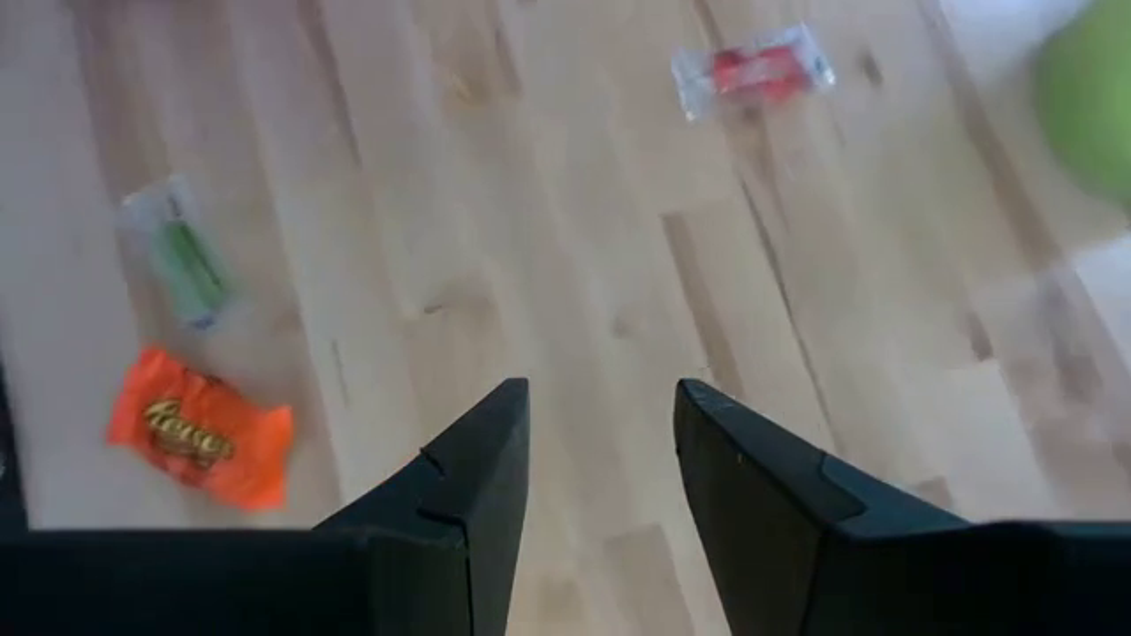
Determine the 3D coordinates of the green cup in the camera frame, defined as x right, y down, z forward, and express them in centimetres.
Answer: 23.5, -11.8, 25.6
